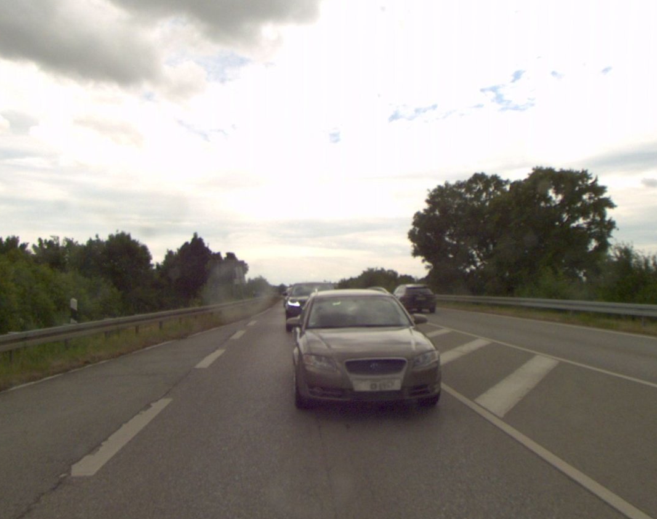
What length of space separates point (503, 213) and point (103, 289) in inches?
1074

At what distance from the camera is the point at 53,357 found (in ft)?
38.1

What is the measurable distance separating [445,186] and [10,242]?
59.7 m

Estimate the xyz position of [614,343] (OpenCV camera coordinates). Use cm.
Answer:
(683, 207, 1394)

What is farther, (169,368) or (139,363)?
(139,363)

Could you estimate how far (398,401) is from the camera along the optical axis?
627cm

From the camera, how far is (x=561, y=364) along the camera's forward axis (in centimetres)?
1072

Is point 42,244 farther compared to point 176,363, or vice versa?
point 42,244

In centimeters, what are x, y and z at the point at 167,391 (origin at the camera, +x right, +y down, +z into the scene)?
(-261, 212, 872)

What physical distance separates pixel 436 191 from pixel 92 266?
35.4 metres

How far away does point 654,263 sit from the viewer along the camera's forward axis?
783 inches

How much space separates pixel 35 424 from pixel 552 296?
23.7m

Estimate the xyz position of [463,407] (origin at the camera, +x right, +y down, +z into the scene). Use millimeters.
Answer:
(1726, 1942, 7344)

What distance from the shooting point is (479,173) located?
1709 inches

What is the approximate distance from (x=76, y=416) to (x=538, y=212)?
104 feet

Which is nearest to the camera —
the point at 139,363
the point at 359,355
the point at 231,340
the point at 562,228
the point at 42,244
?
the point at 359,355

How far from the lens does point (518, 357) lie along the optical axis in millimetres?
11853

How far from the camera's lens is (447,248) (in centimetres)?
4398

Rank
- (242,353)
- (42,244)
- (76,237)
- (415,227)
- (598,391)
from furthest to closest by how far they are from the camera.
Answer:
(76,237)
(42,244)
(415,227)
(242,353)
(598,391)

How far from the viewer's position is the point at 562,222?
36751 mm

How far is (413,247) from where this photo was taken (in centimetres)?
4677

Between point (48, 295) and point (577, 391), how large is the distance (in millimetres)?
27708

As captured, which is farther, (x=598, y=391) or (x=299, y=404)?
(x=598, y=391)
